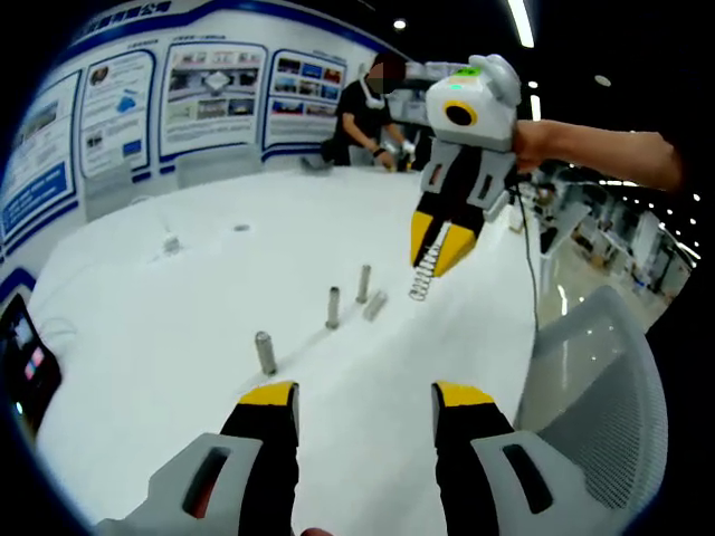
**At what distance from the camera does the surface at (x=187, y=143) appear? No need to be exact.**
~134 centimeters.

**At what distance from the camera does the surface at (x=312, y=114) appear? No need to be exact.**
~210 centimeters.

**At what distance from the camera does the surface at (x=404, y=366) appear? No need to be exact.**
~25 centimeters.

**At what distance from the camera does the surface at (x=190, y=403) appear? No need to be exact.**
~16 centimeters.

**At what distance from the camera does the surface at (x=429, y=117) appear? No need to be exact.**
~17 centimeters.

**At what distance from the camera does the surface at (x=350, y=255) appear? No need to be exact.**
~45 centimeters.

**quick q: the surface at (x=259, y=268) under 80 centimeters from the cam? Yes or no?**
Yes.

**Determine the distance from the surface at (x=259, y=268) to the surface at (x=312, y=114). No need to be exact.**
~246 centimeters.

